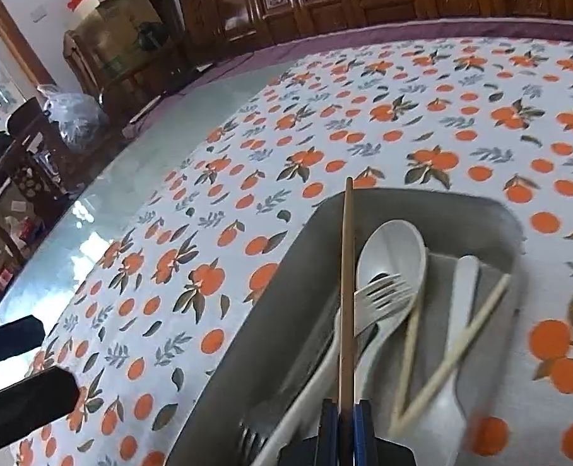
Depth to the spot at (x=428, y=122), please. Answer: 37 cm.
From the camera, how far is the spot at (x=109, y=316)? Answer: 37 cm.
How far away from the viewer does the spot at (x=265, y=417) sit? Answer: 20 cm.
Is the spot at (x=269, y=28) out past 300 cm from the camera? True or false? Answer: False.
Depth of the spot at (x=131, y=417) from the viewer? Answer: 26 cm.
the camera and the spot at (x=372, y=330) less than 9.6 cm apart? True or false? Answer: False.
